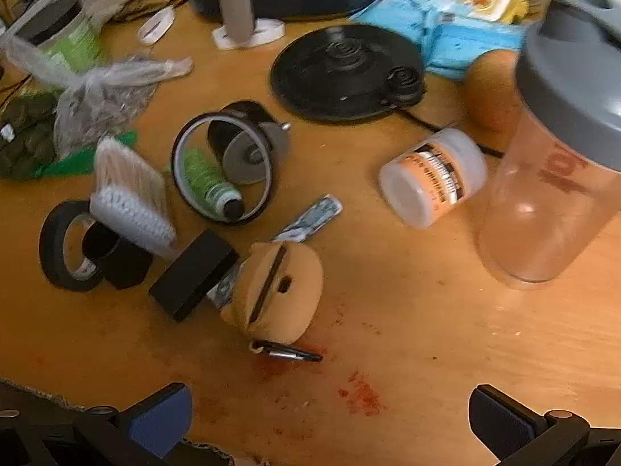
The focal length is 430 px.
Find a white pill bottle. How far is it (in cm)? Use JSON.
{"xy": [429, 175], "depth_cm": 27.7}
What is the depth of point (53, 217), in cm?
27.4
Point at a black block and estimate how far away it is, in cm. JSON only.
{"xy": [193, 275], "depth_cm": 30.6}
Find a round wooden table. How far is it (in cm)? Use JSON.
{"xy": [449, 320], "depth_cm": 28.9}
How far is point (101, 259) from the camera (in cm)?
28.6
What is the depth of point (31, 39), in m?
0.350
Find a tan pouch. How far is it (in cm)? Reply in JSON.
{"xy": [277, 288], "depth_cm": 26.9}
